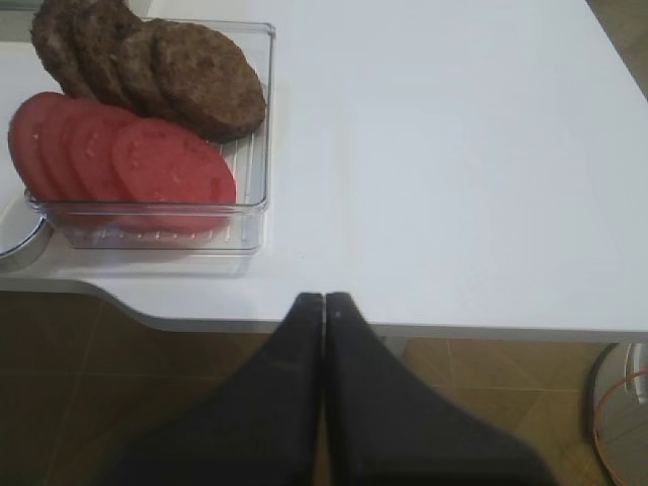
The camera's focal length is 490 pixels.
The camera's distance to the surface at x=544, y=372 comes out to 119cm.
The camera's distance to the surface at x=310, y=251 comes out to 32cm.
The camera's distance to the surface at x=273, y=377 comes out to 8cm.
